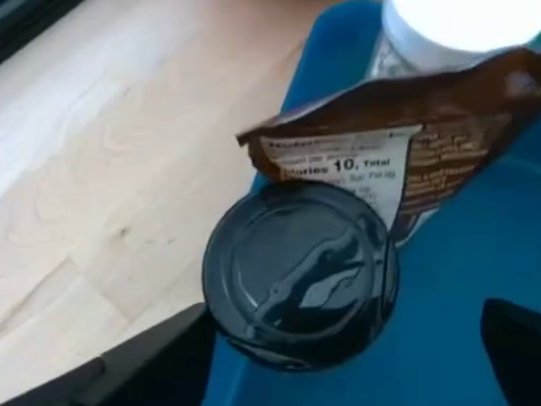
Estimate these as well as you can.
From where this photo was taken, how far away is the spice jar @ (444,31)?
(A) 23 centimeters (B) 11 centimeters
B
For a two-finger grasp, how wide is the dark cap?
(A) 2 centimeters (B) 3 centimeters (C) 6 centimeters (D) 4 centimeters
D
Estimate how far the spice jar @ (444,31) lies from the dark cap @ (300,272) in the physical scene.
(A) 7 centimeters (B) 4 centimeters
A
